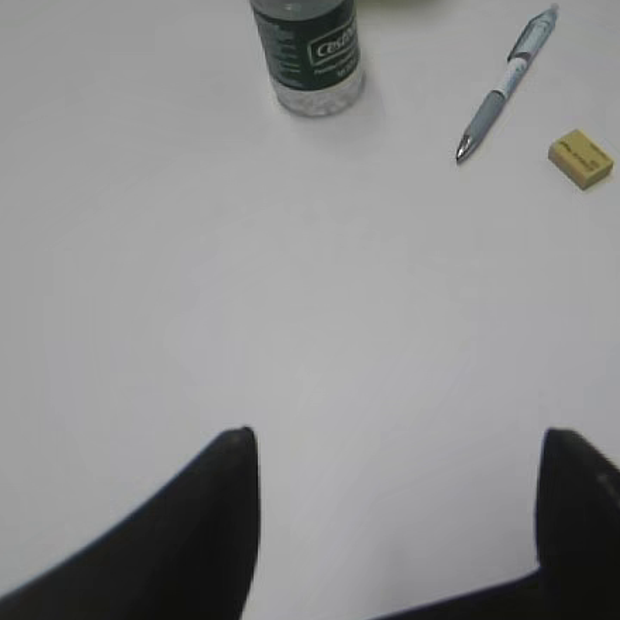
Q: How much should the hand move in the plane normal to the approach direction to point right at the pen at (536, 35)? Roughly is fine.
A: 10 cm right, 7 cm up.
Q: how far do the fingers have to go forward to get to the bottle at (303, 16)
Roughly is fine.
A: 30 cm.
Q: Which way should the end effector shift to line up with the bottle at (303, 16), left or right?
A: Left.
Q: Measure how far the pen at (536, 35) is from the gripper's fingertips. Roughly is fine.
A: 40 cm.
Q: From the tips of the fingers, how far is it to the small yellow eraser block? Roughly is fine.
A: 32 cm.
